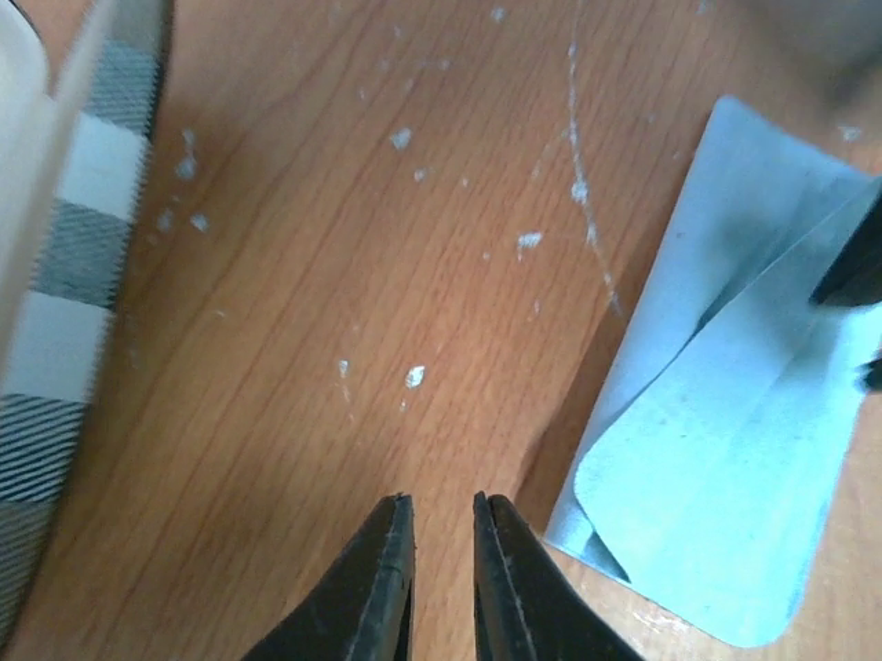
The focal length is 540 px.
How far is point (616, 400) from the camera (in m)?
0.135
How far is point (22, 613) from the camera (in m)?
0.120
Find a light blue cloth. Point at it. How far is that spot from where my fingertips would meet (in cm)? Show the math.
Where the fingertips would meet: pixel (444, 529), depth ~ 9.5 cm
Light blue cloth: pixel (696, 495), depth ~ 13.2 cm
Forward = object depth - fingertip depth = 13.2 - 9.5 = 3.7 cm
Right of the fingertips ~ 6.3 cm
Down from the fingertips ~ 0.5 cm
Total distance = sqrt(forward**2 + right**2 + down**2) = sqrt(3.7**2 + 6.3**2 + 0.5**2) = 7.3 cm
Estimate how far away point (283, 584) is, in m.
0.124
